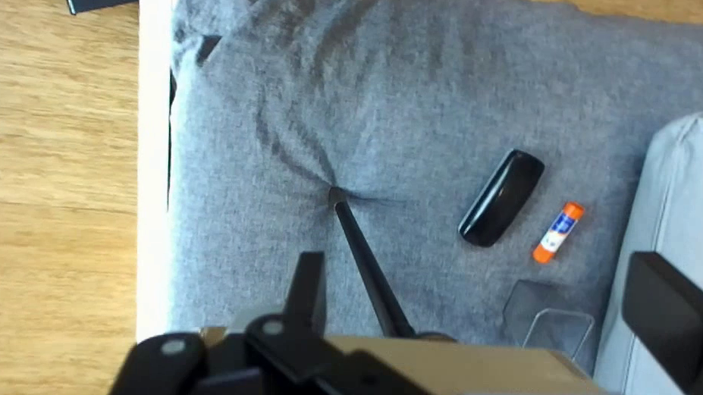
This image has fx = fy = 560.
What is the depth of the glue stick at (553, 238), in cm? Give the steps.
Physical size ≈ 11.0 cm
Endpoints: (538, 262), (577, 204)
Apparent size = √((577 - 538)² + (262 - 204)²) = 70 px
Distance = focal length · physical size / apparent size = 560 · 11.0 / 70 = 88.0 cm
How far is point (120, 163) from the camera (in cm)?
118.3
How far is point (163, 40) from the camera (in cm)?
82.2
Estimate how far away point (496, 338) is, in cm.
93.1
